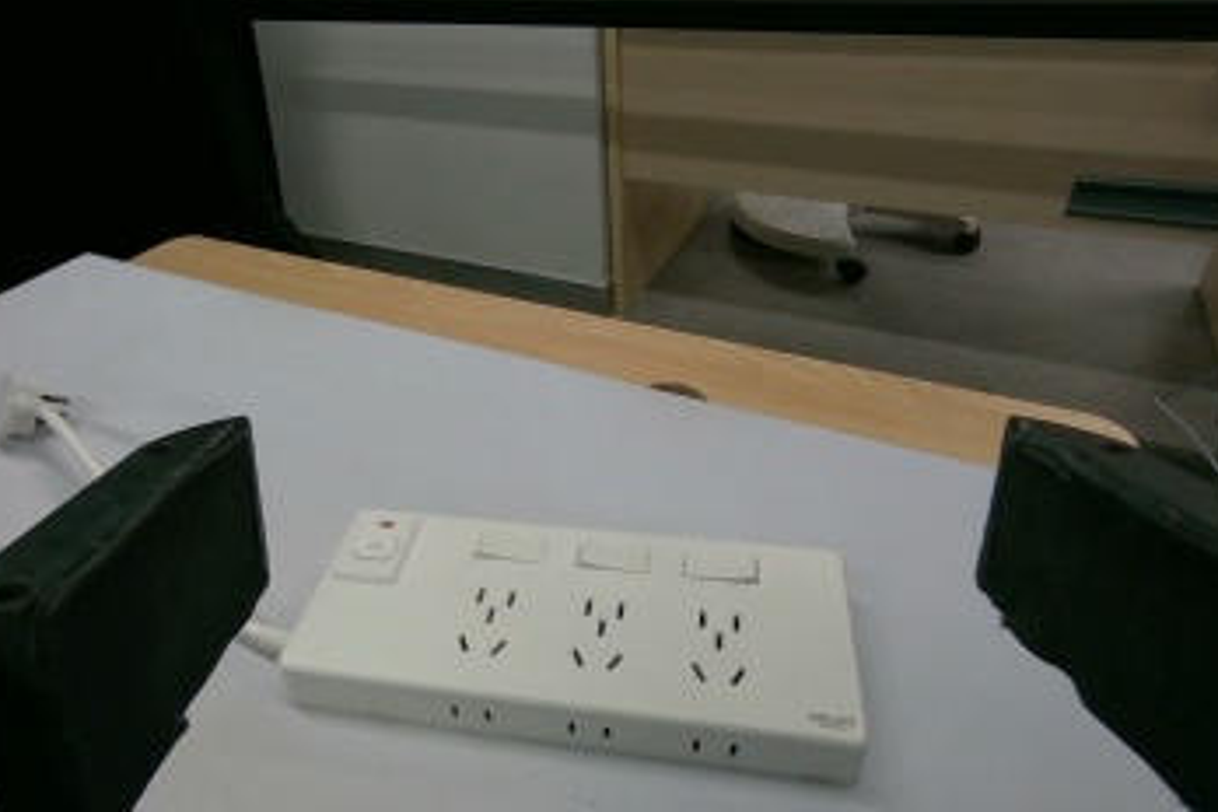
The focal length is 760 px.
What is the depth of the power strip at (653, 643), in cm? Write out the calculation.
Physical span ≈ 20.8 cm
Endpoints: (313, 601), (855, 669)
Span in the image = sqrt((855 - 313)^2 + (669 - 601)^2) = 546 px
Distance from the camera = focal length * physical span / span in the image = 760 * 20.8 / 546 = 29.0 cm
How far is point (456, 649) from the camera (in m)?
0.287
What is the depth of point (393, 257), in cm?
192.8
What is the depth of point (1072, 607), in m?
0.077
